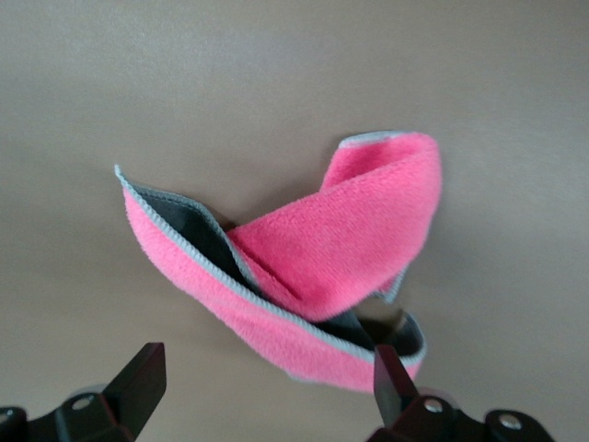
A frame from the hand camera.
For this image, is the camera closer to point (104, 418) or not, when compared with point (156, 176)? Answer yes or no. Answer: Yes.
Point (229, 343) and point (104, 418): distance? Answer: 14 cm.
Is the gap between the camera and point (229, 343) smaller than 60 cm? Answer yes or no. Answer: Yes.
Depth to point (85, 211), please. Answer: 22 cm.
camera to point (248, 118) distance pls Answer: 21 cm.
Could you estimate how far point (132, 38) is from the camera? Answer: 20 cm.
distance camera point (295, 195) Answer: 22 cm.
